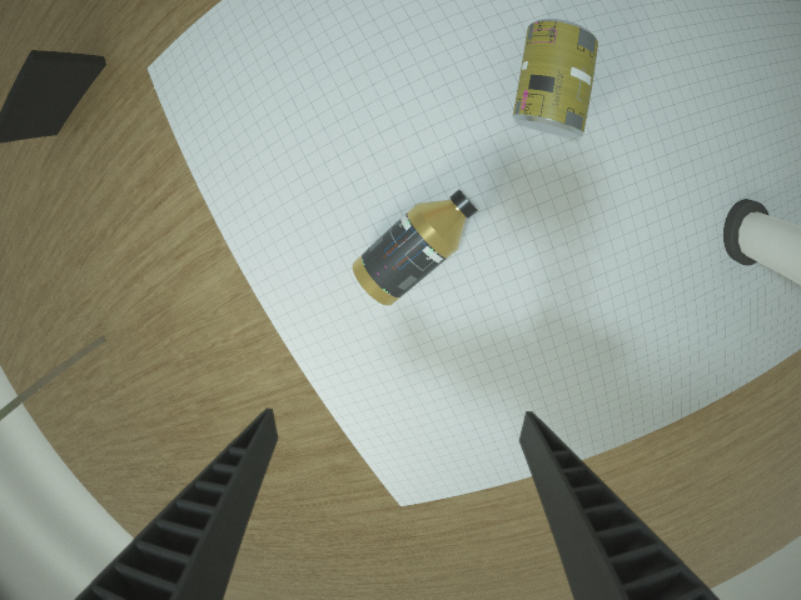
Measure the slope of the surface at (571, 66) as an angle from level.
6 deg.
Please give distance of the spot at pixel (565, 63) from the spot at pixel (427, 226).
0.209 m.
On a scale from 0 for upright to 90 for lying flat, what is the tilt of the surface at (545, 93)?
64 deg.
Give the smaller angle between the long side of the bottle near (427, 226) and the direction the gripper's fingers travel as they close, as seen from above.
45 deg.
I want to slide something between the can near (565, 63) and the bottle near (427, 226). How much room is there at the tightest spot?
0.093 m.
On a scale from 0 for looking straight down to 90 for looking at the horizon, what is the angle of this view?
24 deg.
